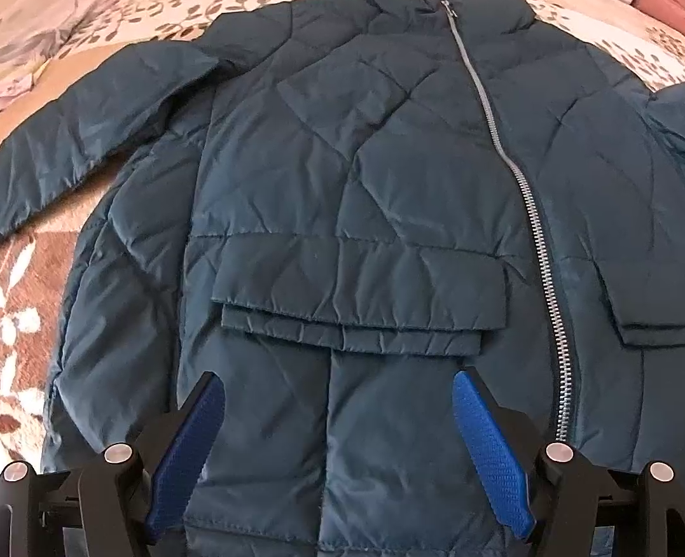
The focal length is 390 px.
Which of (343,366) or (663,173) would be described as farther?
(663,173)

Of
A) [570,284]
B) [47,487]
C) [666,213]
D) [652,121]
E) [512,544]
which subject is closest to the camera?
[47,487]

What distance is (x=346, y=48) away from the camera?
0.328 metres

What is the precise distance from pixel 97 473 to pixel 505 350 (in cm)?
17.8

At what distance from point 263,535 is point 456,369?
0.394 ft

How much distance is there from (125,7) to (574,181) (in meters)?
0.742

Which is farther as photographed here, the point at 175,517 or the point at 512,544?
the point at 512,544

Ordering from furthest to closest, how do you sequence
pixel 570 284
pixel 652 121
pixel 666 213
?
pixel 652 121
pixel 666 213
pixel 570 284

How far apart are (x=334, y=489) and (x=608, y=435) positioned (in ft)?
0.480

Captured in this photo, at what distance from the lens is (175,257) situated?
0.677 feet

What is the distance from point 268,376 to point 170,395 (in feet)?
0.166

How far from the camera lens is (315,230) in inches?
8.33

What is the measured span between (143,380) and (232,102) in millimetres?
217

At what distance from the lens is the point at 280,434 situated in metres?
0.166

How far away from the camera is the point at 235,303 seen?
186mm

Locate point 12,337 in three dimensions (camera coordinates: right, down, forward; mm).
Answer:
(-241, 43, 207)

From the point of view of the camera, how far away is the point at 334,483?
157 millimetres

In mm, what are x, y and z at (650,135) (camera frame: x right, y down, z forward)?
(312, -145, 283)

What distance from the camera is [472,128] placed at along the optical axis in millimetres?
277

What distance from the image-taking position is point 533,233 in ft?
0.714

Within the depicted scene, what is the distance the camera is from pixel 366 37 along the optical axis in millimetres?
347

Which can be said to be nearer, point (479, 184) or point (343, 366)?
point (343, 366)

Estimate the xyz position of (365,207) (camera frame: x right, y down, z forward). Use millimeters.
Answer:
(13, -40, 220)
